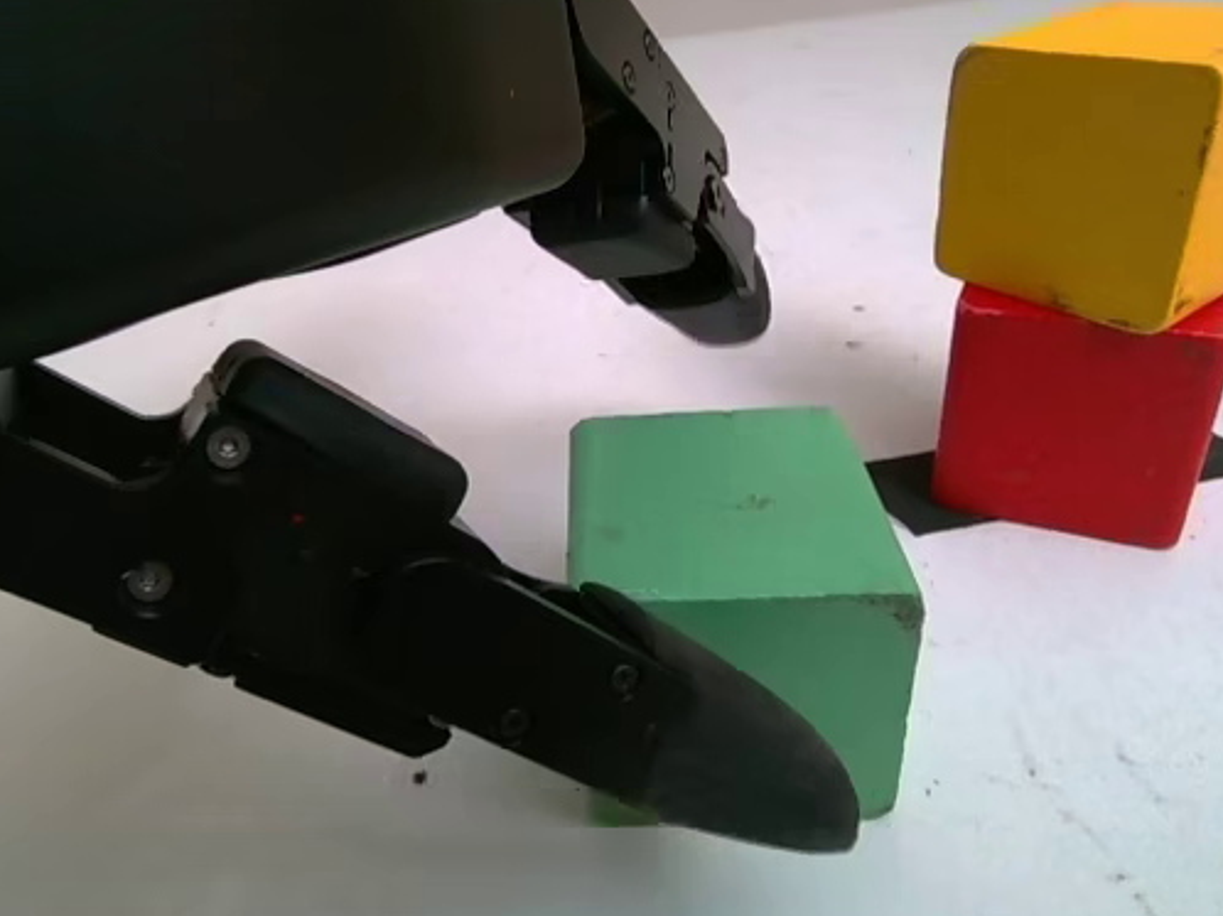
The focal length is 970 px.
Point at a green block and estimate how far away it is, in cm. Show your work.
Pixel: (737, 524)
Endpoints: (607, 421), (915, 668)
Apparent span = sqrt((915 - 607)^2 + (668 - 421)^2) = 395 px
Physical span ≈ 5.8 cm
Depth = focal length * physical span / apparent span = 970 * 5.8 / 395 = 14.2 cm
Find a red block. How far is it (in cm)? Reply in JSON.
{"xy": [1076, 421], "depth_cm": 18.2}
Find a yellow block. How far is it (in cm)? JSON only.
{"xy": [1116, 160], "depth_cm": 15.8}
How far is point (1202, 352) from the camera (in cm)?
16.5
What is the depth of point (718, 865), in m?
0.143
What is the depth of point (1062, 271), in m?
0.172
